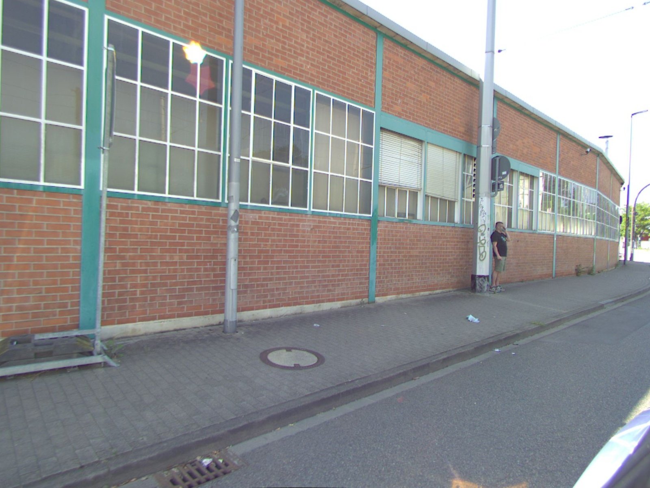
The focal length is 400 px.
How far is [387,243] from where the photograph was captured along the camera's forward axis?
26.9 feet

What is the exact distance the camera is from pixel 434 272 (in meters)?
9.40

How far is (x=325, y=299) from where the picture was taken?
7.05 m

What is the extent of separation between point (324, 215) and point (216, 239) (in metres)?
2.10

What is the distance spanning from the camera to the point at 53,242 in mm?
4202

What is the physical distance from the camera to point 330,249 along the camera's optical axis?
7.12 metres

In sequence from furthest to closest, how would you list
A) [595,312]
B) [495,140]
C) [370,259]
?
[495,140], [595,312], [370,259]

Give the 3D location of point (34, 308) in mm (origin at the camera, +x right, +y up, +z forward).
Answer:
(-3086, -654, 4104)

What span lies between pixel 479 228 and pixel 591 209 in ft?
34.3

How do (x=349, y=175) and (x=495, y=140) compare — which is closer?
(x=349, y=175)

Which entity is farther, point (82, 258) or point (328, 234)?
point (328, 234)

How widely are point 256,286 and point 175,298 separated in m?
1.26

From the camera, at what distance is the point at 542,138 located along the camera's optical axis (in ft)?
44.7

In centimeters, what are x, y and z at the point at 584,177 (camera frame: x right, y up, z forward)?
(1027, 254, 1667)

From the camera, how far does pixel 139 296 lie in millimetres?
4862

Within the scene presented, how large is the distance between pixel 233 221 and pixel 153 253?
1079mm

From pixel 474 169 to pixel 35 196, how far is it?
34.0 ft

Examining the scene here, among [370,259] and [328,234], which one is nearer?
[328,234]

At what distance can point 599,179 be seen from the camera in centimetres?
1816

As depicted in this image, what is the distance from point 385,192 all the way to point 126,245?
5219mm

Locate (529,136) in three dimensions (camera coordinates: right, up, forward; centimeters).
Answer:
(632, 322, 1289)

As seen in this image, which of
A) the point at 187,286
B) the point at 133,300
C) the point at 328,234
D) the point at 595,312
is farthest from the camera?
the point at 595,312

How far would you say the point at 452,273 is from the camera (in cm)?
996
